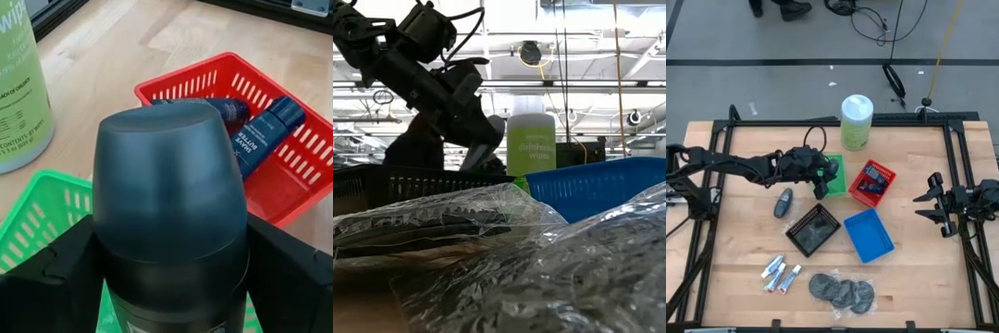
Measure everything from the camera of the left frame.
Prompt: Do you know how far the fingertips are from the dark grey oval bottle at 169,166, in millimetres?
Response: About 42mm

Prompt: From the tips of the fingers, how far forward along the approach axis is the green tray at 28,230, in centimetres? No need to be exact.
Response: About 7cm

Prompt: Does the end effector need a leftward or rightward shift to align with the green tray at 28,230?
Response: Left

